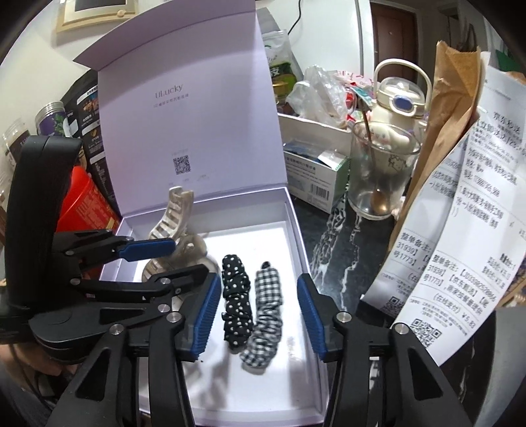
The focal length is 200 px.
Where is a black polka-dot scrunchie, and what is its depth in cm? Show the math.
Position in the image: (237, 301)
Edge pixels: (225, 304), (250, 302)
Size in the image = √((250 − 225)² + (304 − 302)²) = 25 px
Physical size ≈ 2.2 cm
Depth = focal length × physical size ÷ size in the image = 200 × 2.2 ÷ 25 = 17.6 cm
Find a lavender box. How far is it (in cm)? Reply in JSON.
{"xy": [296, 230], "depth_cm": 18.6}
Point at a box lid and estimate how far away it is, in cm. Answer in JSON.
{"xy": [184, 108], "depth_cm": 18.2}
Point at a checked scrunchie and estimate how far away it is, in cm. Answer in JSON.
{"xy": [264, 315], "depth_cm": 15.5}
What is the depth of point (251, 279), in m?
0.212
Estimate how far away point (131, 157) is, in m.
0.202
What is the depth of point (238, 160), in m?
0.207
